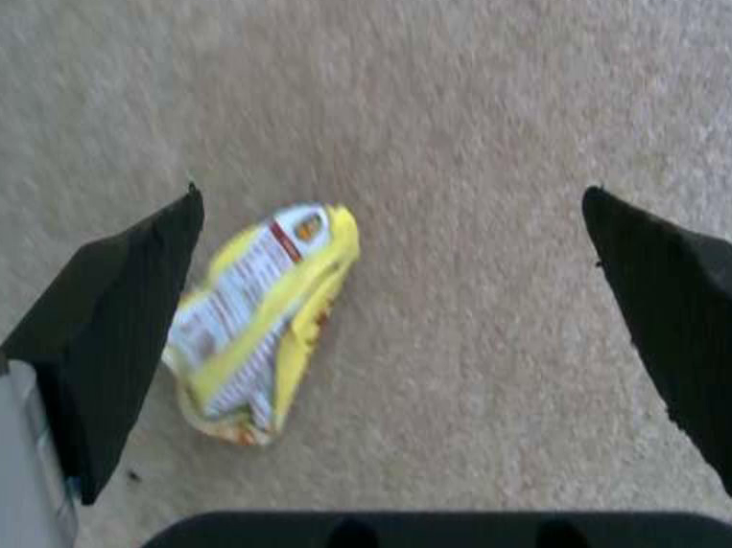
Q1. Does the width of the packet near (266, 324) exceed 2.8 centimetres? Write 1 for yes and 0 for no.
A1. 1

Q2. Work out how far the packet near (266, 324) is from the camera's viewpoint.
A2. 21.4 centimetres

